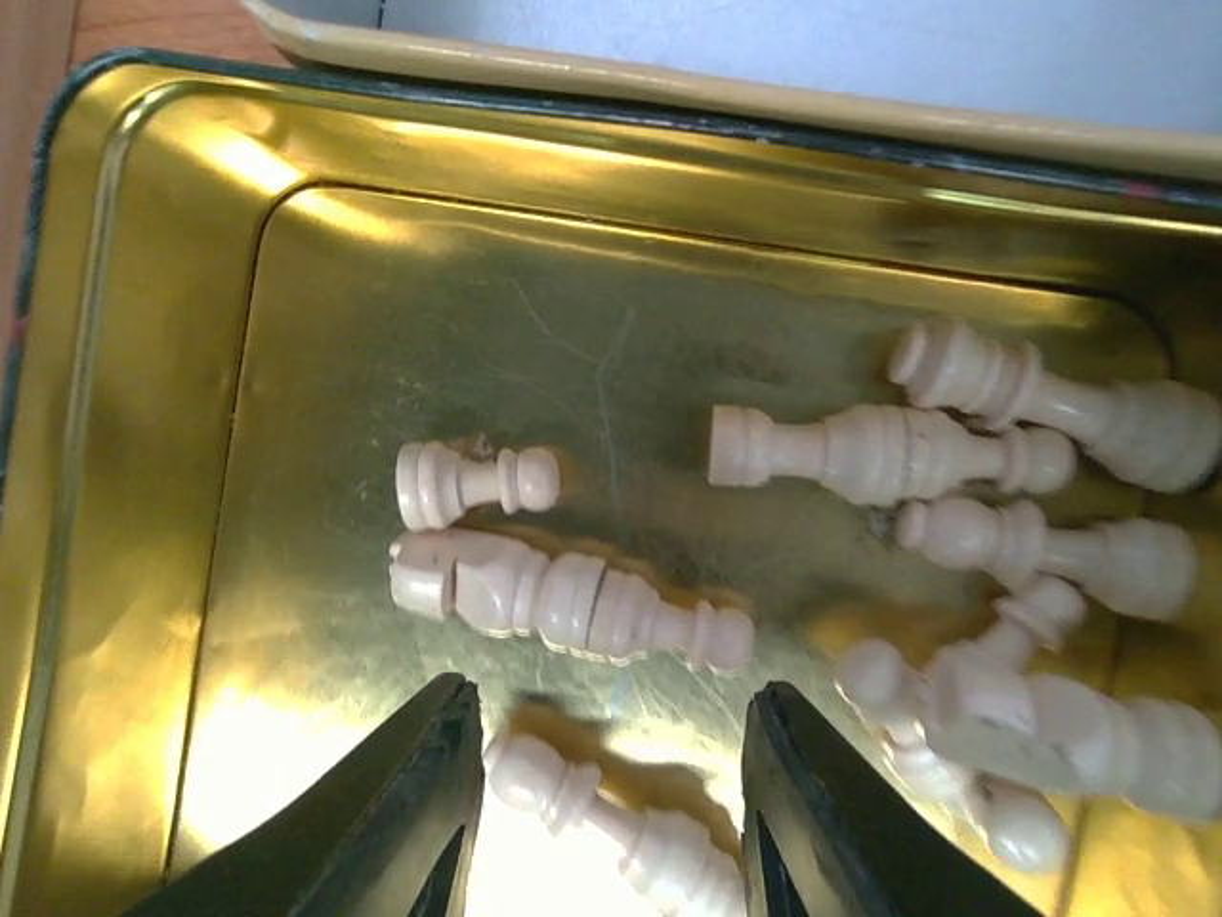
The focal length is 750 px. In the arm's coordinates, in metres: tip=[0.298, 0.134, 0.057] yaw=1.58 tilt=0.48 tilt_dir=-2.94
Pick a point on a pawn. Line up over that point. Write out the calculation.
Pawn: pixel (440, 486)
Spot straight below the gripper: (641, 645)
Offset right in the picture ≈ -0.034 m
Offset up in the picture ≈ 0.027 m
Picture right, in the arm's axes = (cos(yaw), sin(yaw)) = (cos(1.58), sin(1.58)) = (-0.009, 1.000)
Picture up, in the arm's axes = (-sin(yaw), cos(yaw)) = (-1.000, -0.009)
Move = offset right × picture right + offset up × picture up = -0.034 × (-0.009, 1.000) + 0.027 × (-1.000, -0.009) = (-0.027, -0.034) m
Goal = tip + move = (0.298, 0.134) + (-0.027, -0.034) = (0.271, 0.100) m
Length of the move = √((-0.027)² + (-0.034)²) = 0.043 m
Lined up to begin with (within 0.02 m)? 0.043 ≥ 0.02, so no
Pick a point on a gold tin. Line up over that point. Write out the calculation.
Gold tin: pixel (298, 276)
Spot straight below the gripper: (641, 645)
Offset right in the picture ≈ -0.066 m
Offset up in the picture ≈ 0.068 m
Picture right, in the arm's axes = (cos(yaw), sin(yaw)) = (cos(1.58), sin(1.58)) = (-0.009, 1.000)
Picture up, in the arm's axes = (-sin(yaw), cos(yaw)) = (-1.000, -0.009)
Move = offset right × picture right + offset up × picture up = -0.066 × (-0.009, 1.000) + 0.068 × (-1.000, -0.009) = (-0.067, -0.067) m
Goal = tip + move = (0.298, 0.134) + (-0.067, -0.067) = (0.231, 0.067) m
Length of the move = √((-0.067)² + (-0.067)²) = 0.095 m
Lined up to begin with (within 0.02 m)? 0.095 ≥ 0.02, so no
